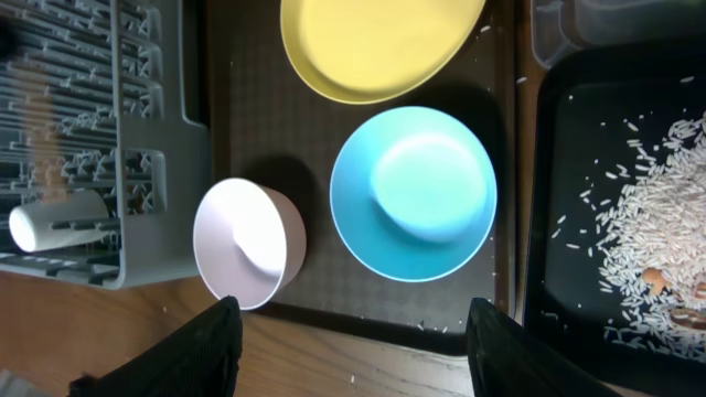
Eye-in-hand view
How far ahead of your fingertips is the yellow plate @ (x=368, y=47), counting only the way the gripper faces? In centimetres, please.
25.8 cm
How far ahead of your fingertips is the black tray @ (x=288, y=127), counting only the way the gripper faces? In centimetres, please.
27.5 cm
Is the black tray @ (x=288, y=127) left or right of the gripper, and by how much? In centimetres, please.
6.2 cm left
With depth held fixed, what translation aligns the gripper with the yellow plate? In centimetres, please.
1.5 cm right and 6.0 cm up
